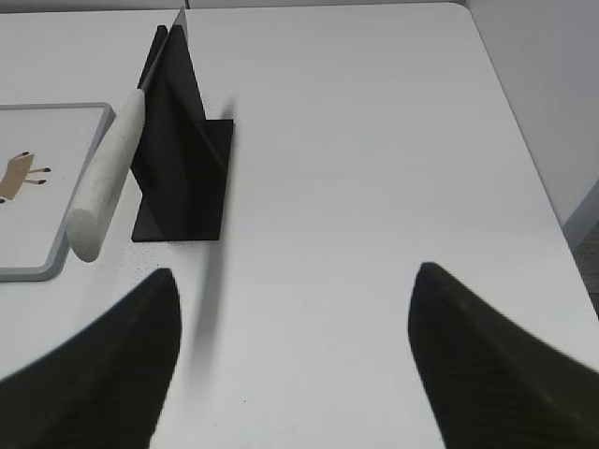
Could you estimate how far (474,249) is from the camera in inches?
15.80

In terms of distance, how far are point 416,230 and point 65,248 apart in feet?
1.03

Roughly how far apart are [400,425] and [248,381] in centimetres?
11.1

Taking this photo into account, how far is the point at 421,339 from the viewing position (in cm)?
11.2

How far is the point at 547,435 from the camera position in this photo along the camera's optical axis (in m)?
0.06

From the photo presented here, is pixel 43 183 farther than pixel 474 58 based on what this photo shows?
No

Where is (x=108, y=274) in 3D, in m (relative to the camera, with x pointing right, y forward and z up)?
(-0.166, 0.397, -0.058)

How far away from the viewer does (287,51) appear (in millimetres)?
580

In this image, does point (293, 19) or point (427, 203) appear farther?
point (293, 19)

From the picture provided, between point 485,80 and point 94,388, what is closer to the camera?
point 94,388

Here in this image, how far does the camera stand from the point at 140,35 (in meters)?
0.61

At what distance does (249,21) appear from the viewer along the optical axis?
622 mm

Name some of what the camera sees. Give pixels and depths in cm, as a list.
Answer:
- black stand (182, 158): 40.8 cm

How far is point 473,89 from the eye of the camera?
52.6 centimetres

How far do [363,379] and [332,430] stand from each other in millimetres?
42

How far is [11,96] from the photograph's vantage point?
53.9cm

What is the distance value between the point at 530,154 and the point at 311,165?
220 millimetres

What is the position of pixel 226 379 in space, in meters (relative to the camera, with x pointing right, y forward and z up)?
(-0.055, 0.341, -0.127)
